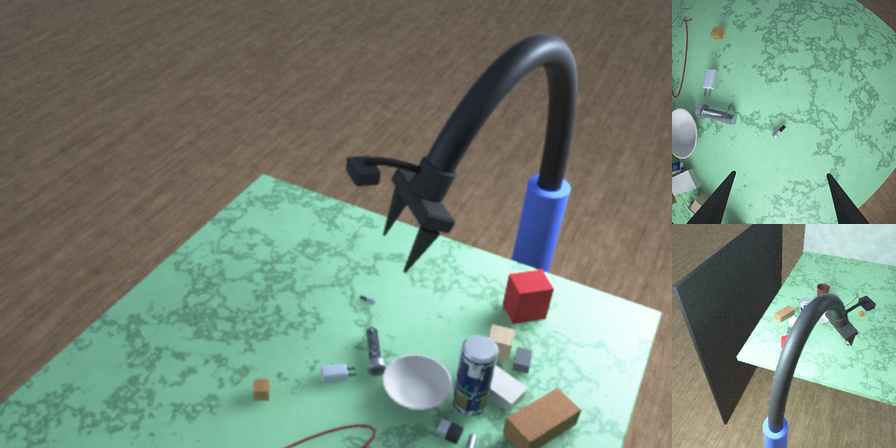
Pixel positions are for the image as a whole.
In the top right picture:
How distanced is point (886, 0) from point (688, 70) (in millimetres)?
2400

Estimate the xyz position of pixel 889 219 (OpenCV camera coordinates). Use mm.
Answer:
(1149, 1160, 918)

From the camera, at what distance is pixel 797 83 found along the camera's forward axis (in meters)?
0.263

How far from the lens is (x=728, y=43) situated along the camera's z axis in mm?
287

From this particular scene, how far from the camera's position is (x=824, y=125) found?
0.824 feet

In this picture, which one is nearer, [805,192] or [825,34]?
[805,192]

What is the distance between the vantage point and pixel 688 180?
23.8 cm

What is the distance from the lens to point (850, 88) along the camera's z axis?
254 millimetres

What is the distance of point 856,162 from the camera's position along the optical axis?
0.238 m

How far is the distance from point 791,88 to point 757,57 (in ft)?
0.321

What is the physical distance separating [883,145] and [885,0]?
2.244m

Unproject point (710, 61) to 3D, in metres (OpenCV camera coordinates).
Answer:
(-0.169, -0.118, 0.286)

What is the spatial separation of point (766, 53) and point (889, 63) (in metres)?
0.279

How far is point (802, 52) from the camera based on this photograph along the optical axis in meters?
0.269

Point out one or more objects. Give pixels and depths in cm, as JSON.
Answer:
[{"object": "plug", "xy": [710, 81], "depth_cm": 25.9}, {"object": "block", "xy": [684, 182], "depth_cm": 23.9}, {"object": "bowl", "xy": [681, 133], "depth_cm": 27.0}, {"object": "bolt", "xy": [778, 131], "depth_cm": 24.7}]

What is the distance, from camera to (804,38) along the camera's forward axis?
272 millimetres
